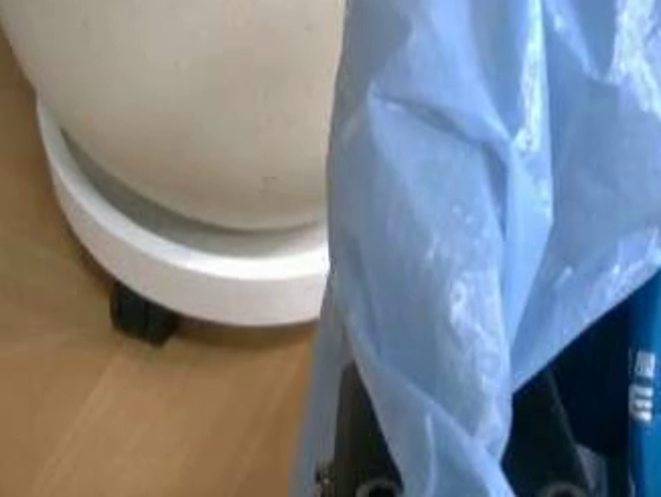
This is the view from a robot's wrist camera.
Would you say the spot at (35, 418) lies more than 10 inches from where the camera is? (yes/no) yes
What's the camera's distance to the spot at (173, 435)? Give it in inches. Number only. 22.0
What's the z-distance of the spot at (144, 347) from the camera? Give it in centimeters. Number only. 60.1
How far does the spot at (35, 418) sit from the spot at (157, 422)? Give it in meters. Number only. 0.100
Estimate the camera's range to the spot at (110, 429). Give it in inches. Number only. 22.0
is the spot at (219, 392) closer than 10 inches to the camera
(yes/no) no
